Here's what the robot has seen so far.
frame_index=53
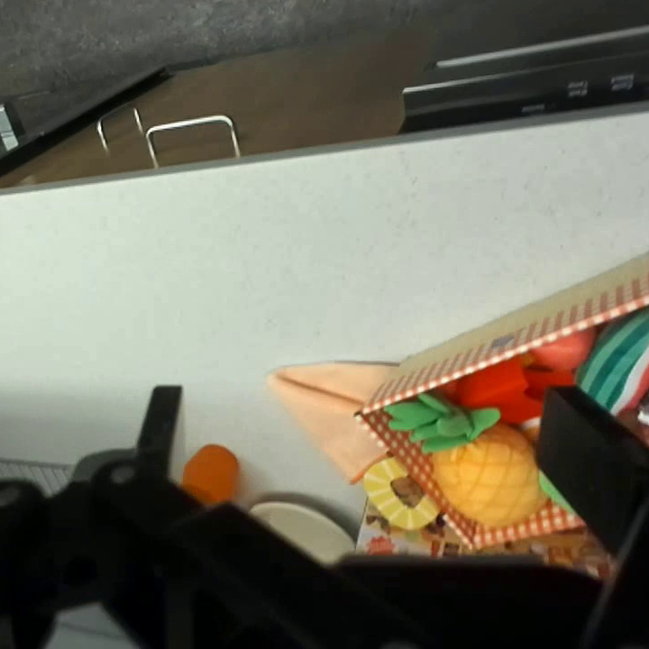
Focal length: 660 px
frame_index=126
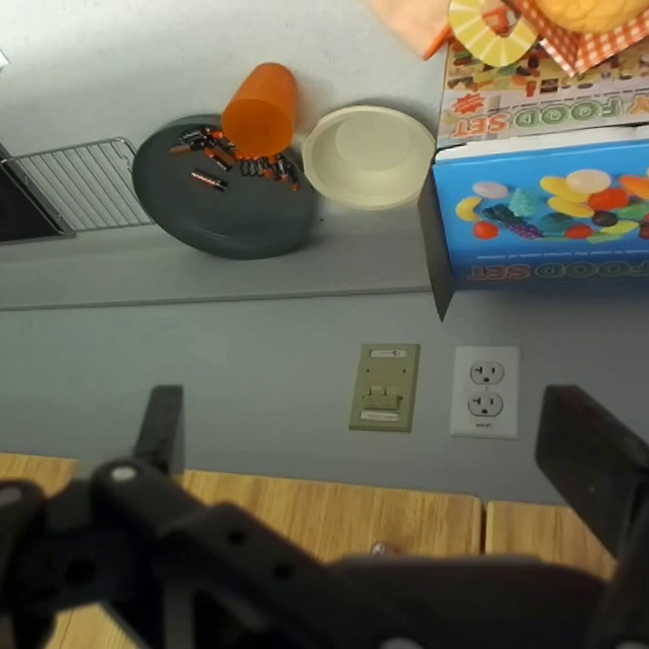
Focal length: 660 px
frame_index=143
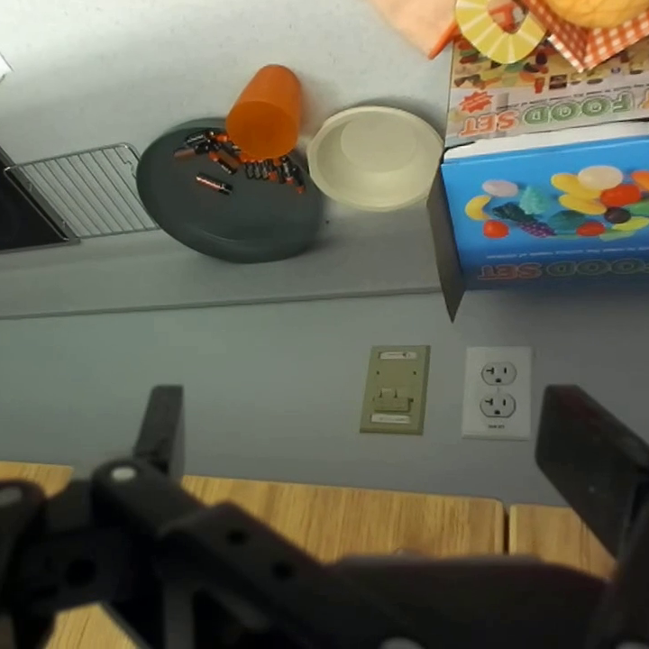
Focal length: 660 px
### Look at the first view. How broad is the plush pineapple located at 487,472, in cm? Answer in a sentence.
I'd say 8cm.

